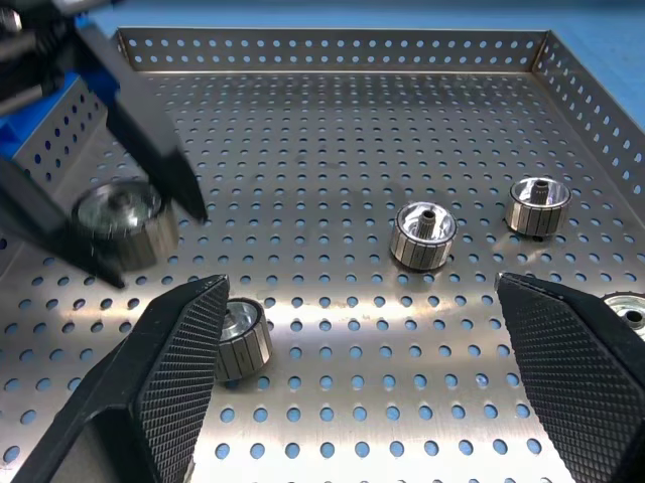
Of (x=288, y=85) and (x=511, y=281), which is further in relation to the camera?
(x=288, y=85)

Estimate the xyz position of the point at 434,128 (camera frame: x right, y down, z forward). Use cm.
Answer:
(11.1, -10.7, 37.4)

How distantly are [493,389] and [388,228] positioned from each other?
0.405 feet

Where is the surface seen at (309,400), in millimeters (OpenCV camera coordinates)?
(-3, 80, 198)

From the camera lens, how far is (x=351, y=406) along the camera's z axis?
0.197 meters

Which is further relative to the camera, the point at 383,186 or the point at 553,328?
the point at 383,186

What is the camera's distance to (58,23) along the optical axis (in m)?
0.137

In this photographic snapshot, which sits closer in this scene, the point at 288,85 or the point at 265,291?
the point at 265,291

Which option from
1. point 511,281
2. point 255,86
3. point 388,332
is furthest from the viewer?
point 255,86

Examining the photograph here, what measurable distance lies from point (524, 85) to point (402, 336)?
355 mm

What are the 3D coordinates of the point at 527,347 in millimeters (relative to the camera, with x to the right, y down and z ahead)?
(48, 24, 90)

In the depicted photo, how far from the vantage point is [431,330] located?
0.227 metres

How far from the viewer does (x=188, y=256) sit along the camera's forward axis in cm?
26.3

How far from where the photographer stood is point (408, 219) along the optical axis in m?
0.259

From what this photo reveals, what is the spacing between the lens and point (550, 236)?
279mm

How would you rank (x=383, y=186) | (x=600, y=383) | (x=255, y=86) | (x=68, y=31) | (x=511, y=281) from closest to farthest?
(x=600, y=383) → (x=511, y=281) → (x=68, y=31) → (x=383, y=186) → (x=255, y=86)

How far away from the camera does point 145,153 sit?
15.8 centimetres

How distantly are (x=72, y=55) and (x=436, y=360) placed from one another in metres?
0.215

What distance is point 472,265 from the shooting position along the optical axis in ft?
0.859

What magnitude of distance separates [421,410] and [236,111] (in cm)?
31.4

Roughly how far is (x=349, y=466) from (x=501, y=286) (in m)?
0.123

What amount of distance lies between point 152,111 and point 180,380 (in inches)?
4.75

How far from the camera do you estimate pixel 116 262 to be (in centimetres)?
15.6
